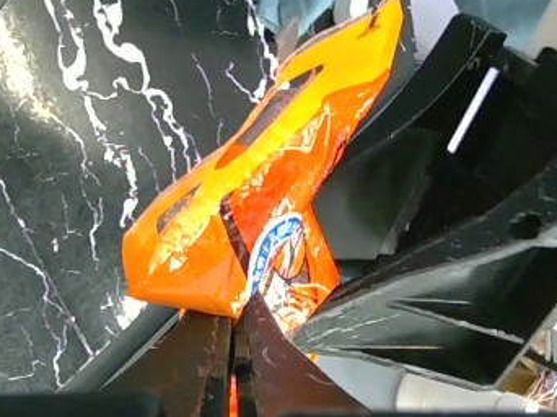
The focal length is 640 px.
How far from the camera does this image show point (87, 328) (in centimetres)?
43.1

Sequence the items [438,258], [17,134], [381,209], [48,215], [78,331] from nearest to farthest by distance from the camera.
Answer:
[438,258]
[381,209]
[17,134]
[48,215]
[78,331]

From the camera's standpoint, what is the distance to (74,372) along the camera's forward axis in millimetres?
428

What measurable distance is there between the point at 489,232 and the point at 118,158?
295mm

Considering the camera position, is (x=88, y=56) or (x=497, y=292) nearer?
(x=497, y=292)

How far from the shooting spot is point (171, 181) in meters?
0.471

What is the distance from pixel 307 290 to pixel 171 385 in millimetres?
68

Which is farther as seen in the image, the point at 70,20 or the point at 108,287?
the point at 108,287

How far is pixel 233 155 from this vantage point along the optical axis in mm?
116

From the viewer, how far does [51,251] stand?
398 mm

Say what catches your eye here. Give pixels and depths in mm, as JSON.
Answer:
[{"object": "orange packet", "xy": [274, 157], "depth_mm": 117}]

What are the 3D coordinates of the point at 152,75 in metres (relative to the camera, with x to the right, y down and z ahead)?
(-0.088, -0.093, 0.439)

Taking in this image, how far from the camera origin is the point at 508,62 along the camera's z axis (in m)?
0.230

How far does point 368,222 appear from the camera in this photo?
242 mm

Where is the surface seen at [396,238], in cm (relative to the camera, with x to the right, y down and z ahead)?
(4.5, 1.2, 24.9)

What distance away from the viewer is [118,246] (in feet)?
1.445

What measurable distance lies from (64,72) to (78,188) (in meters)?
0.074

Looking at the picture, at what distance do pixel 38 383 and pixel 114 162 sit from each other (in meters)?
0.154
